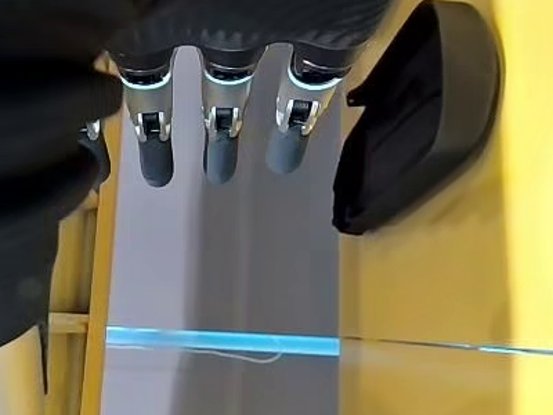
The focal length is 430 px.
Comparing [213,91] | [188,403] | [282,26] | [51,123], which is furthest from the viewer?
[188,403]

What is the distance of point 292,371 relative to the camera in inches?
23.94

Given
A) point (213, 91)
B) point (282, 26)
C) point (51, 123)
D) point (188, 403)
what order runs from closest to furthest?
point (51, 123)
point (282, 26)
point (213, 91)
point (188, 403)

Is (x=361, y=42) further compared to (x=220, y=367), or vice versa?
(x=220, y=367)

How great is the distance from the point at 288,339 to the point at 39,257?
23.23 inches

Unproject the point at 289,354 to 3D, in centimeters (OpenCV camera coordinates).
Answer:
(1.9, 20.9, 61.3)

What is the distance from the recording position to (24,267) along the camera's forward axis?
5.7 cm

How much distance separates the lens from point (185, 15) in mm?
79

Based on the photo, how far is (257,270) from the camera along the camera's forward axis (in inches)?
25.12

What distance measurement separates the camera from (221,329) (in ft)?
2.011

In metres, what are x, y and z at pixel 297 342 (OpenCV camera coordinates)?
(0.030, 0.192, 0.618)

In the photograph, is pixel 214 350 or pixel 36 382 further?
pixel 214 350

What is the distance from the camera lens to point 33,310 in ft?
0.207

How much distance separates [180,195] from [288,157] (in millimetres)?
492

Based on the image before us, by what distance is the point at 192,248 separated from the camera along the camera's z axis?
2.091 feet

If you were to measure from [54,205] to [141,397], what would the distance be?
24.01 inches

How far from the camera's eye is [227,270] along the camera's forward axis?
63.4cm

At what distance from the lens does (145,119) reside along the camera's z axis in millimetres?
169

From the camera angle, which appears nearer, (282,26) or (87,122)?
(87,122)

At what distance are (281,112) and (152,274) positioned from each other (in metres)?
0.508

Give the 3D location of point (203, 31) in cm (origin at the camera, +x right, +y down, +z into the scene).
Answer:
(-1.4, -3.3, 8.4)

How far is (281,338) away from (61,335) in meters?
0.340

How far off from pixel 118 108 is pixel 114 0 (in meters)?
0.018
